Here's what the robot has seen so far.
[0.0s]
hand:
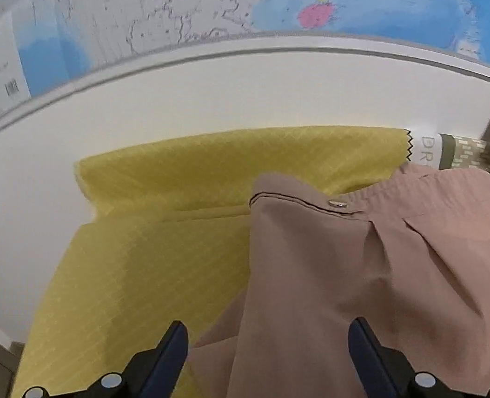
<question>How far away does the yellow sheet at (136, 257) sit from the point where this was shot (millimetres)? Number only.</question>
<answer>265</answer>
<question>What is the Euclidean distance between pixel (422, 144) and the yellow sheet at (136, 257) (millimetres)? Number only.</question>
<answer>352</answer>
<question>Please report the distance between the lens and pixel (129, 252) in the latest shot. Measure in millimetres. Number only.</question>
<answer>272</answer>
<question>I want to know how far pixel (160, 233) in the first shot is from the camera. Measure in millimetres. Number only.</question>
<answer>291</answer>
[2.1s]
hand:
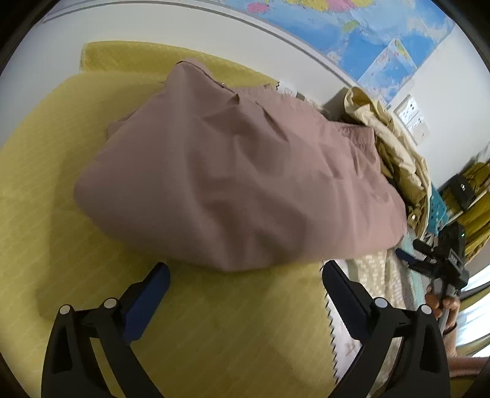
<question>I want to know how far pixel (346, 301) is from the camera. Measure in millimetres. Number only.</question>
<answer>77</answer>
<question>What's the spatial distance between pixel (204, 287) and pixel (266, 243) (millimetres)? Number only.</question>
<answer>51</answer>
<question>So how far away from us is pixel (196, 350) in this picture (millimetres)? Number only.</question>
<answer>85</answer>
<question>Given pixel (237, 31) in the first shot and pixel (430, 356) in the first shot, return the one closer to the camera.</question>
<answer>pixel (430, 356) in the first shot</answer>
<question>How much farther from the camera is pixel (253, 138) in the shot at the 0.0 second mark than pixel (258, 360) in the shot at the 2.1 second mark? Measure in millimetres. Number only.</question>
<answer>226</answer>
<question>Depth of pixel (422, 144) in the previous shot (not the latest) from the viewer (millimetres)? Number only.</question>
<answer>312</answer>
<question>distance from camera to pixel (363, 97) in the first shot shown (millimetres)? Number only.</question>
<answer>300</answer>
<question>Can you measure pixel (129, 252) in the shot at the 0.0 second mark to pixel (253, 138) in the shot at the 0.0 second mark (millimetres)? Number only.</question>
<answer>178</answer>
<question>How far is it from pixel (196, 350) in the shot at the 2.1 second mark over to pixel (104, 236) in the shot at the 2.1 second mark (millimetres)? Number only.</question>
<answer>87</answer>
